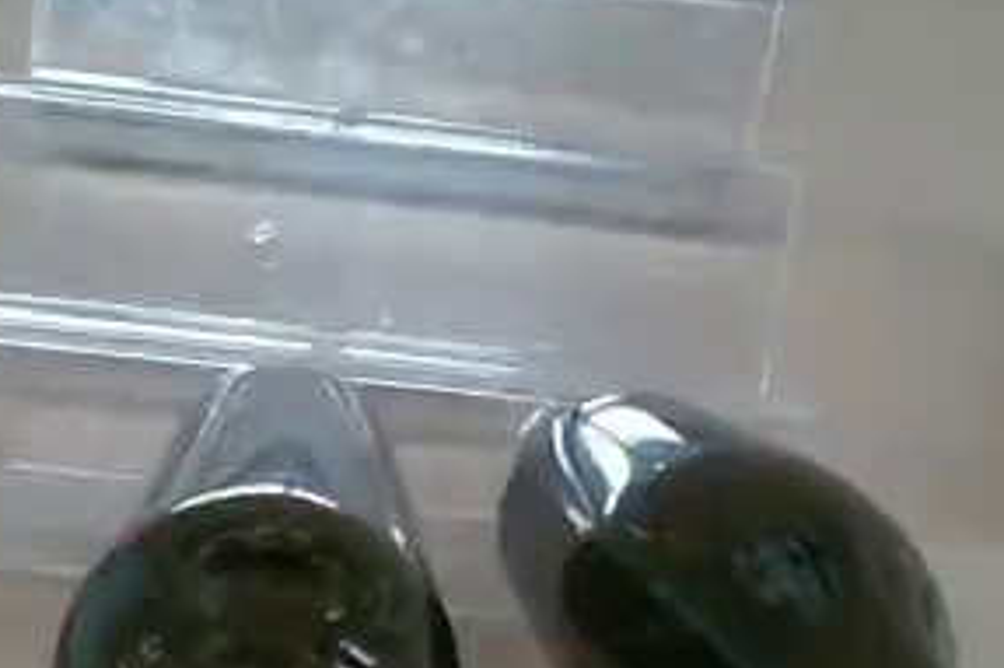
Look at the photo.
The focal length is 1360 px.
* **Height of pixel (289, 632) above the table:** 0.38 m
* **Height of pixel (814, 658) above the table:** 0.33 m
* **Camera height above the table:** 0.58 m
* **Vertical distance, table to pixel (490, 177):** 0.00 m
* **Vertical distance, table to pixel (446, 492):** 0.00 m
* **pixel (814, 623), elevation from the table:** 0.32 m
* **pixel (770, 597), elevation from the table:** 0.31 m
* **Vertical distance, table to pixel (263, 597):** 0.37 m
